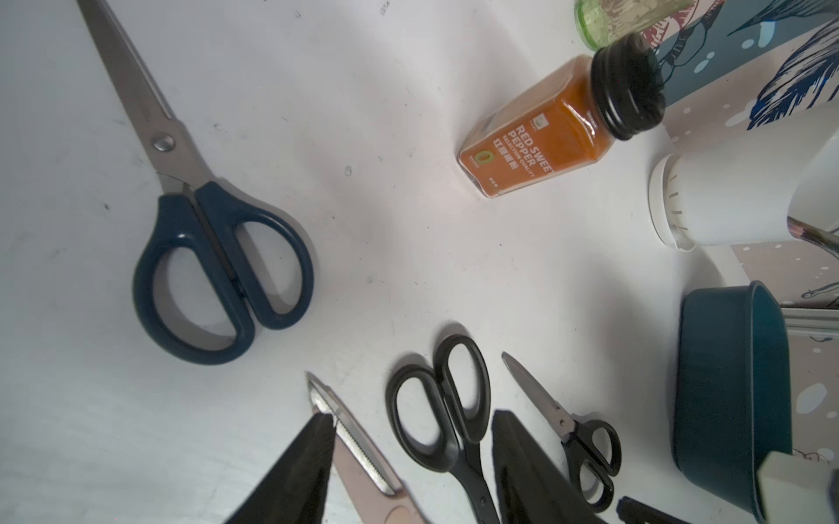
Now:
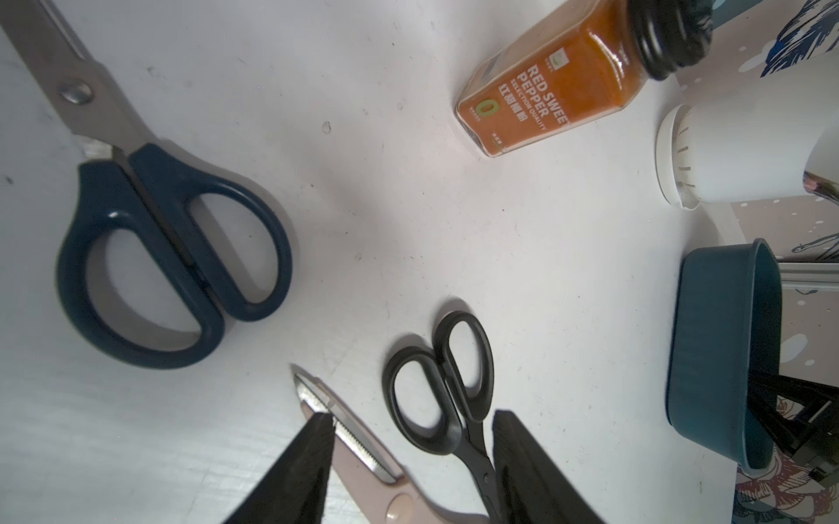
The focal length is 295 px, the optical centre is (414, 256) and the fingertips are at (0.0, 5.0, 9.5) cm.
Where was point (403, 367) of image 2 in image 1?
[405, 382]
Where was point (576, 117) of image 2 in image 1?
[558, 167]
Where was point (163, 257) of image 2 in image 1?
[213, 271]
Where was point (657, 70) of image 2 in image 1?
[620, 133]
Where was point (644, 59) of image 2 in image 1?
[608, 124]
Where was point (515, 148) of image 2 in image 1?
[509, 190]
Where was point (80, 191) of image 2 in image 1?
[157, 217]
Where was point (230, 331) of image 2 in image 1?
[258, 336]
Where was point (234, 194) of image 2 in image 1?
[272, 223]
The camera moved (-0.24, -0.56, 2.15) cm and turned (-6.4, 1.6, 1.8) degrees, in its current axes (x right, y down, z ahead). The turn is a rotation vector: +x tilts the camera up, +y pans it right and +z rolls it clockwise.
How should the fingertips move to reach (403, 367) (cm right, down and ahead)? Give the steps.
In image 1: (405, 382)
Lens distortion: small
Without the rotation = (405, 382) rotated by (6.4, -1.6, -1.8) degrees = (401, 345)
Parallax in y = 345 - 367 = -22 px
Pixels from centre = 345 - 256 = 89 px
Depth = (focal length * move down - pixels from centre * move ahead) / parallax = (295 * (-0.56) - 89 * 2.15) / (-22) = (-165.2 - 191.35) / (-22) = -356.55 / (-22) = 16.2 cm
Right of the camera ≈ -0.6 cm
Down from the camera ≈ 5.7 cm
Offset = (right, down, depth) - fingertips = (-0.6, 5.7, 16.2) - (0.0, 5.0, 9.5) = (-0.6, 0.7, 6.7) cm
If I closed now, would that point be between the fingertips? no
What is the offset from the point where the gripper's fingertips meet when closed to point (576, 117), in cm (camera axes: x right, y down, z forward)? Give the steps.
In image 1: (558, 167)
Lens distortion: small
Without the rotation = (558, 167) rotated by (6.4, -1.6, -1.8) degrees = (550, 127)
Parallax in x = 550 - 576 = -26 px
Pixels from centre = 550 - 414 = 136 px
Depth = (focal length * move right - pixels from centre * move ahead) / parallax = (295 * (-0.24) - 136 * 2.15) / (-26) = (-70.8 - 292.4) / (-26) = -363.2 / (-26) = 14.0 cm
Right of the camera ≈ 7.7 cm
Down from the camera ≈ -6.2 cm
Offset = (right, down, depth) - fingertips = (7.7, -6.2, 14.0) - (0.0, 5.0, 9.5) = (7.7, -11.2, 4.5) cm
If I closed now, would that point be between the fingertips? no
